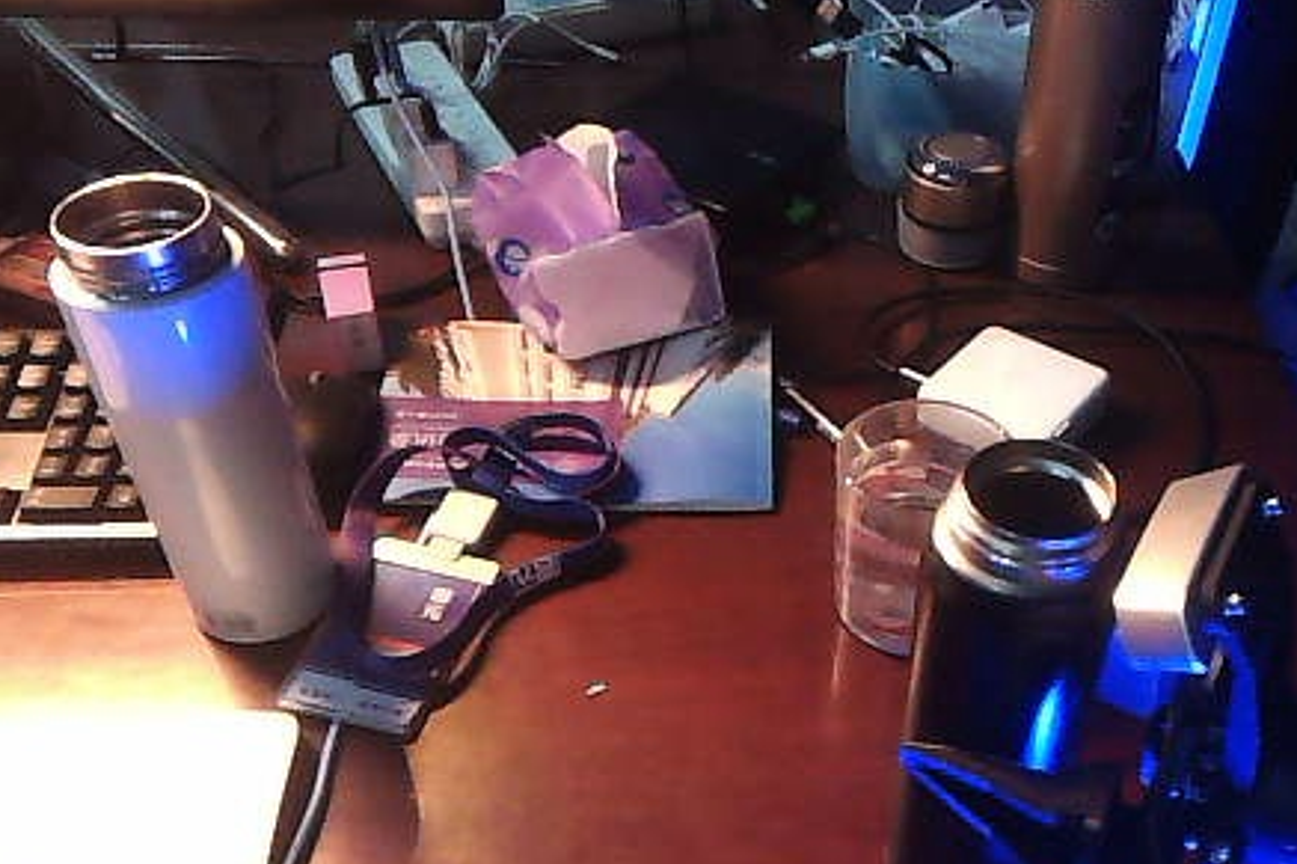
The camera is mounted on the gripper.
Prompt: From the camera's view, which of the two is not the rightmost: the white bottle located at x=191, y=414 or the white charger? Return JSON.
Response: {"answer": "the white bottle"}

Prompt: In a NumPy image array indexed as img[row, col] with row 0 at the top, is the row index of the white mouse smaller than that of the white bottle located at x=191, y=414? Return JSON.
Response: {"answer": "no"}

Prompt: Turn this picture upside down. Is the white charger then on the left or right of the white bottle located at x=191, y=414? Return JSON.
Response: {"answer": "left"}

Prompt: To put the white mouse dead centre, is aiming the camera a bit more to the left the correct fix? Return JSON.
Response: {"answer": "yes"}

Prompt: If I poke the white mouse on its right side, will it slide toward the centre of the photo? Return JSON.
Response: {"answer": "no"}

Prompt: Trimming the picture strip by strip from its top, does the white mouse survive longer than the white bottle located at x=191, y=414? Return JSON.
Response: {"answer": "yes"}

